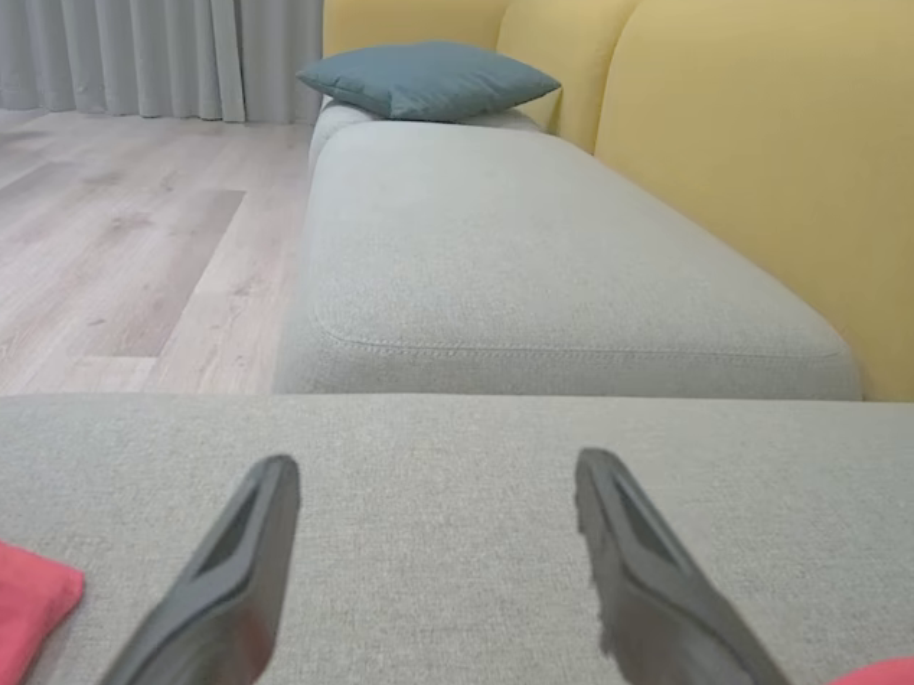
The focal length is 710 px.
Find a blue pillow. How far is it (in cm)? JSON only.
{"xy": [427, 80], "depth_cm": 158.2}
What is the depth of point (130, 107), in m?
3.423
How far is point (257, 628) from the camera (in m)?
0.080
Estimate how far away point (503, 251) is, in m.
0.734
